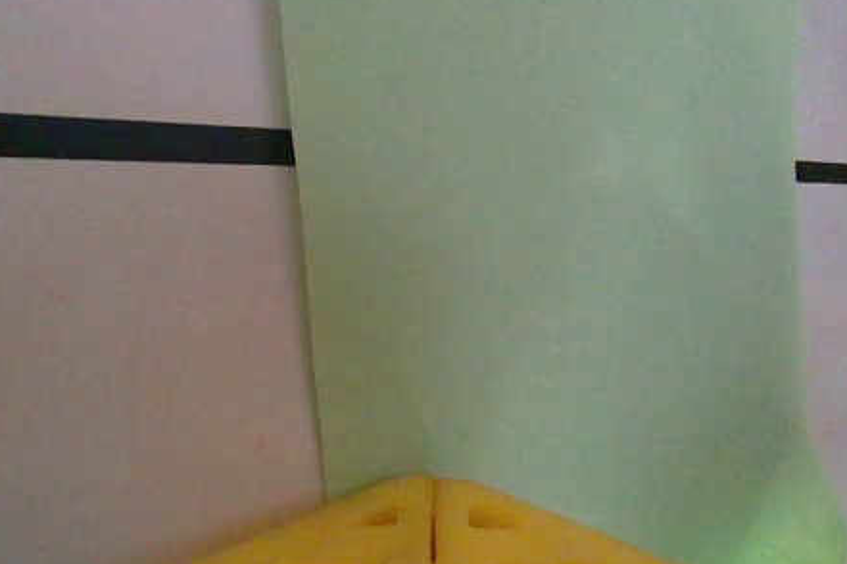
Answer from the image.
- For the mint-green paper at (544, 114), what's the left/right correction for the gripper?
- 15 mm right
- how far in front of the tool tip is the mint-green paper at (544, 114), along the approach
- 32 mm
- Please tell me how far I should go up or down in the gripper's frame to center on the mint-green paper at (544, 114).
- 41 mm up
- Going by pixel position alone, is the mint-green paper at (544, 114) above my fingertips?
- yes
